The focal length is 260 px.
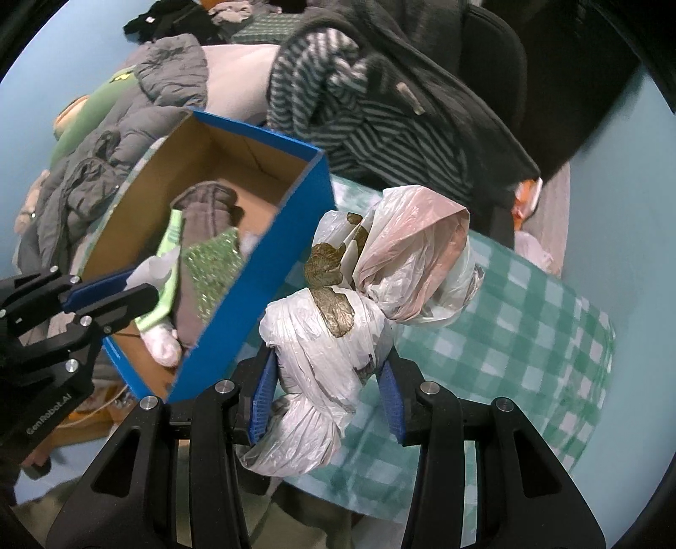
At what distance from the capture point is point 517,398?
0.778ft

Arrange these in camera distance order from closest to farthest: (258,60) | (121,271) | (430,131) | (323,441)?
(323,441) → (121,271) → (430,131) → (258,60)

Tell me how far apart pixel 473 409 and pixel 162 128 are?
1035 millimetres

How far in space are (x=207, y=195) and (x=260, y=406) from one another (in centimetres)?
28.8

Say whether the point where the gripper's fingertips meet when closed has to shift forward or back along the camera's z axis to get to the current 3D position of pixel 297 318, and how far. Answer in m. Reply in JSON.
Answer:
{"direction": "back", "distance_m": 0.037}

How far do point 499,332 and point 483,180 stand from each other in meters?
0.261

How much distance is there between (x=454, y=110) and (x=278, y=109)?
1.054 feet

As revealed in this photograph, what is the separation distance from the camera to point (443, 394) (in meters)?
0.071

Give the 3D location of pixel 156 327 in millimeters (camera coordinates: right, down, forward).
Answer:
(-212, 67, 269)

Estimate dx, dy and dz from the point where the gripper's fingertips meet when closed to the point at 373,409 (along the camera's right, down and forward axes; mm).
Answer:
(51, 118, 134)

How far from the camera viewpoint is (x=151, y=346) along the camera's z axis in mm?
254

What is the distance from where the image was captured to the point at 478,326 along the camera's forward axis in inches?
10.63

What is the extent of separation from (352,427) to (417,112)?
462mm

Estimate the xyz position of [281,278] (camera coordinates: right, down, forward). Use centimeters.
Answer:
(-5.4, 0.6, 30.0)

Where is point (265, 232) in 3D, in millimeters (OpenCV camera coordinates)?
(-51, -33, 207)

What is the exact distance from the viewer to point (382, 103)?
0.387 m

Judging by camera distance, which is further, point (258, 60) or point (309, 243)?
point (258, 60)

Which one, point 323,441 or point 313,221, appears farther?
point 313,221

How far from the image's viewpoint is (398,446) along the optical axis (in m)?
0.247

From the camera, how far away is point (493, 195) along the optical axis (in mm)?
381

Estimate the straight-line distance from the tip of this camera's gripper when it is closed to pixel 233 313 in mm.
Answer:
133

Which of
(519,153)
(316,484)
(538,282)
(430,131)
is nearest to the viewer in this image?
(316,484)

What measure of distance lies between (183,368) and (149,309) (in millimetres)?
89

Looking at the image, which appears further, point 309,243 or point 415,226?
point 309,243

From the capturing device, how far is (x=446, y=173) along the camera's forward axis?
43.1 cm

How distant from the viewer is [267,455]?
0.267 feet

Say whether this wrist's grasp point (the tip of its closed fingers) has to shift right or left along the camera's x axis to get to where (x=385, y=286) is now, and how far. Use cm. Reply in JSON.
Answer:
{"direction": "right", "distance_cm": 2.0}
